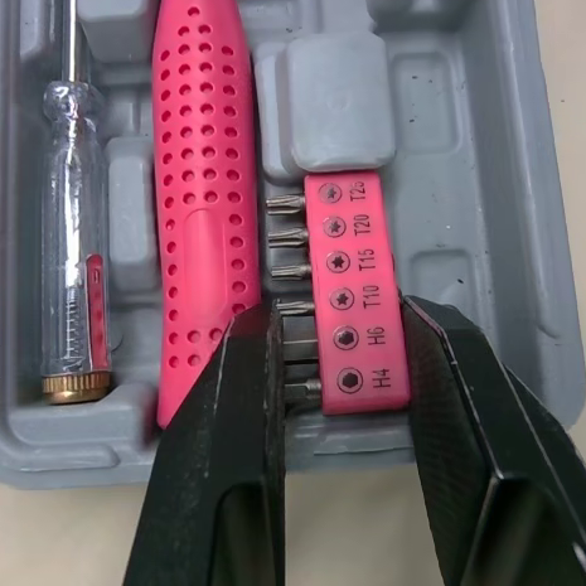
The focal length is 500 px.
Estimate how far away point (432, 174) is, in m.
0.108
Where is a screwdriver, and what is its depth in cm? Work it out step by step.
Location: (74, 233)
Opposite edges: (41, 193), (106, 191)
Size in pixels = √((106 − 41)² + (193 − 191)²) = 65 px
Real size ≈ 1.3 cm
Distance from the camera = focal length × real size ÷ size in pixels = 500 × 1.3 ÷ 65 = 10.0 cm
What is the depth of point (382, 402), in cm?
9.1
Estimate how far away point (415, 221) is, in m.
0.107
